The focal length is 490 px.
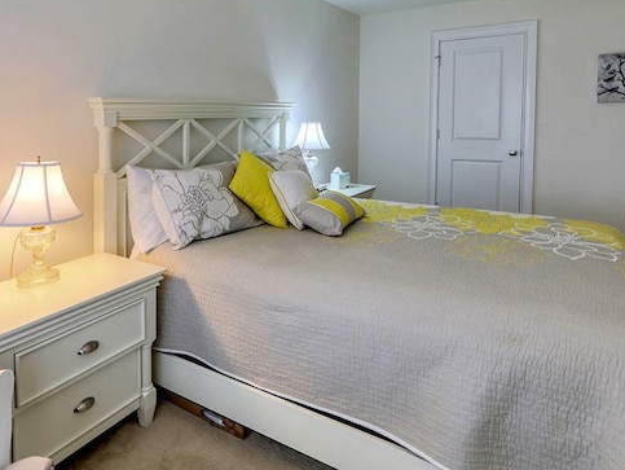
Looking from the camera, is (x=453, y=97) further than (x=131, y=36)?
Yes

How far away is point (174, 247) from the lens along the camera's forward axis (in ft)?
7.11

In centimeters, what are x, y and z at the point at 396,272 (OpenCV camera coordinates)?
(31, 14, 182)

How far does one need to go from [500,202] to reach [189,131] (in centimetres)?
295

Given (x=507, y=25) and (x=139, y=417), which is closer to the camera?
(x=139, y=417)

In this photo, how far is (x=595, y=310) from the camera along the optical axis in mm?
1482

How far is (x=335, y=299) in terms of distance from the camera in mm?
1688

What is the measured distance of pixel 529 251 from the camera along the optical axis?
211 cm

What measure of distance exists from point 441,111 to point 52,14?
11.3ft

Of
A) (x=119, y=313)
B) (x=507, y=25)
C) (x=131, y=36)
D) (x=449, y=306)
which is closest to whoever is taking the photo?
(x=449, y=306)

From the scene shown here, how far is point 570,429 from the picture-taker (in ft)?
4.40

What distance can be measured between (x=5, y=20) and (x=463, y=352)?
212 centimetres

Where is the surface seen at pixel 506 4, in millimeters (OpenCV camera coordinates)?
(1628, -1940, 4123)

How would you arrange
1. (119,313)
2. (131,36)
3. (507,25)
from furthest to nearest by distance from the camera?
(507,25)
(131,36)
(119,313)

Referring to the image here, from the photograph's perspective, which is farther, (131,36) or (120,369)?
(131,36)

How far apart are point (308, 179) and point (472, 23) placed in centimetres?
259

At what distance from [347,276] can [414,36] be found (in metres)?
3.51

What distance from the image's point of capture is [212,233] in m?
2.30

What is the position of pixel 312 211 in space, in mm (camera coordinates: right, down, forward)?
(-2, -117, 2422)

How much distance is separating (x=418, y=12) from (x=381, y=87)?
739 millimetres

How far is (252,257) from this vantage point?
2017 millimetres

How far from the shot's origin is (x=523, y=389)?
1383 mm

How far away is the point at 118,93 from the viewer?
2.38 meters
